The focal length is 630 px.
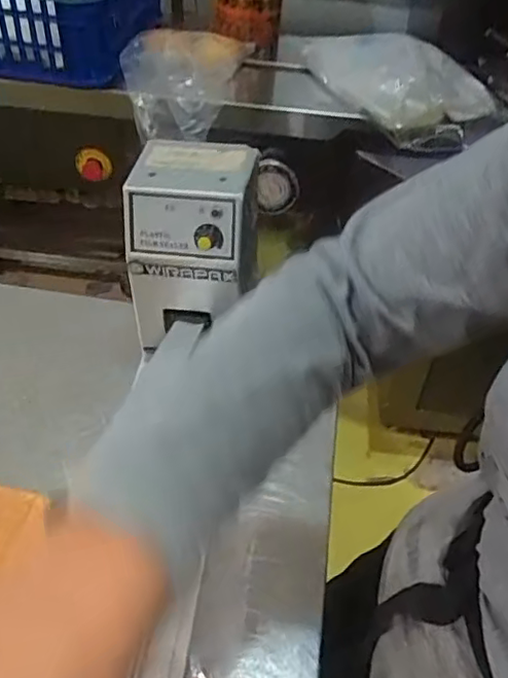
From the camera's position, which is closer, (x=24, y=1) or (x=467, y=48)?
(x=24, y=1)

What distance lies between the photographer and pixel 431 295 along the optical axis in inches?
11.25

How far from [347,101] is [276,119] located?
0.128 m

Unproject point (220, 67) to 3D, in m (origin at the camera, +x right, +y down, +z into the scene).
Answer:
(-0.058, -0.466, 1.092)

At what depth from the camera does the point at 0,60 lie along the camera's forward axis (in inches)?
41.22

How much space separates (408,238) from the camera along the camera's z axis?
0.293 metres

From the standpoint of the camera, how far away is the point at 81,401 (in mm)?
611

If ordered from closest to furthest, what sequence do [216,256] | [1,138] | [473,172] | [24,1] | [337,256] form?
[473,172] < [337,256] < [216,256] < [24,1] < [1,138]

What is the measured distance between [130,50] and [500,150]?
3.092ft

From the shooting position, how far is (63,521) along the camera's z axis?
0.208 m

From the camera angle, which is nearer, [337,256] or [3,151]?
[337,256]

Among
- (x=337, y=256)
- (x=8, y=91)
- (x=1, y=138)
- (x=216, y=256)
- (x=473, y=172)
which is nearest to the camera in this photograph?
(x=473, y=172)

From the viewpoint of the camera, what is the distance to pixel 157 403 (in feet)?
0.811

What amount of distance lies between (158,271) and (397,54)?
2.495 feet

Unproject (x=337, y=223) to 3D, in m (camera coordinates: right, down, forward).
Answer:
(0.172, -0.237, 1.308)

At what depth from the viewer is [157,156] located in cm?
57.1

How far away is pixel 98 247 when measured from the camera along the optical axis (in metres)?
1.890

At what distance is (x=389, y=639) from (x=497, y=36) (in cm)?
112.4

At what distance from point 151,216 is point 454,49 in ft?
2.900

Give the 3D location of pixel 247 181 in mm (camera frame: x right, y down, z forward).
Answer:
(-6, -134, 543)

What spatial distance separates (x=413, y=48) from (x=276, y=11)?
0.848 feet

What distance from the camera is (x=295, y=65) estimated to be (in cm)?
122.7

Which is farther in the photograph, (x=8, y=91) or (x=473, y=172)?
(x=8, y=91)
